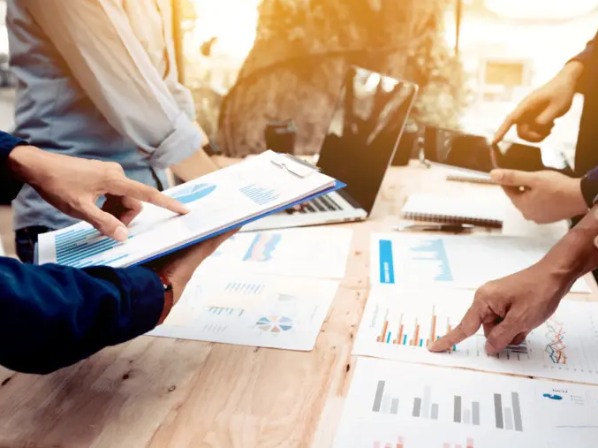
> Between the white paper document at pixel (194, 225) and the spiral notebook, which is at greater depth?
spiral notebook
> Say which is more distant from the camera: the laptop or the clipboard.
laptop
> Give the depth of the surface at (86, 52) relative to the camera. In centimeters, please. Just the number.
96.9
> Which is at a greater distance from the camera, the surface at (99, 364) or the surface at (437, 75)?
surface at (437, 75)
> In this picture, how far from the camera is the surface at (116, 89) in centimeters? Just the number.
100.0
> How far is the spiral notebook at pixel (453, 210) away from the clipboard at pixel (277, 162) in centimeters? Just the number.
34.5
